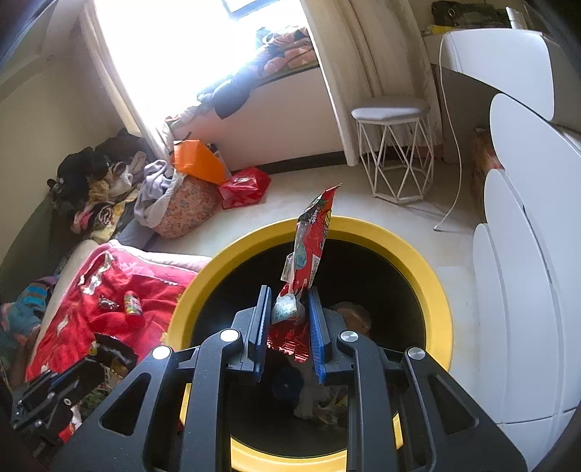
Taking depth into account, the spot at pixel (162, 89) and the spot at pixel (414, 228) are 215.5 centimeters apart.
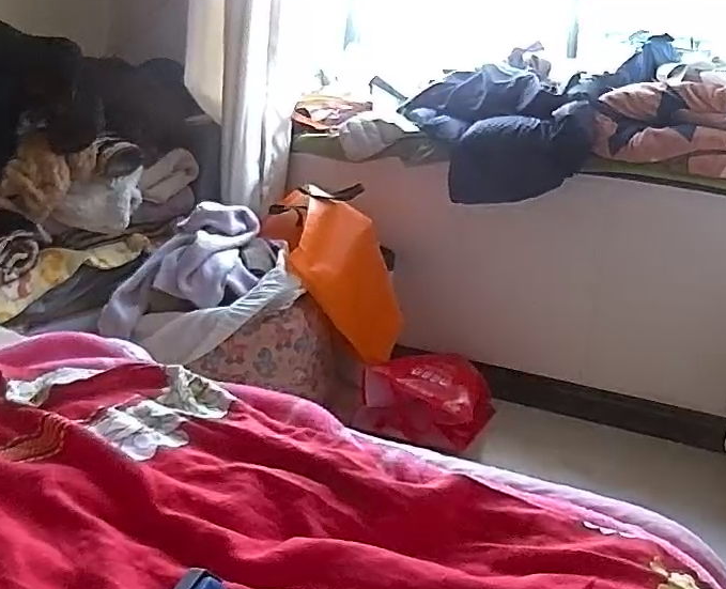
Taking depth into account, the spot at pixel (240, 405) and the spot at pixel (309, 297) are 101.6 centimeters apart.
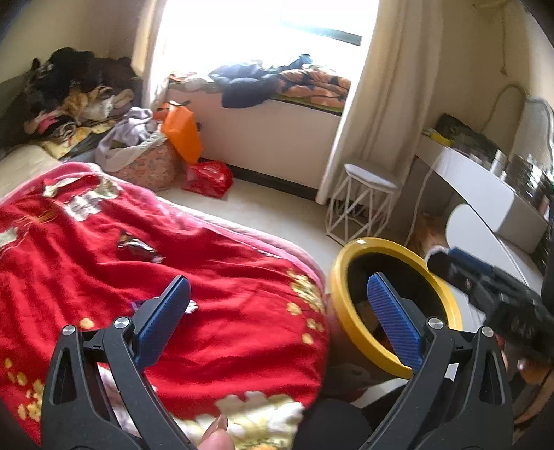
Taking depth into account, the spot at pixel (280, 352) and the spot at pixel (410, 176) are 136.5 centimeters apart.
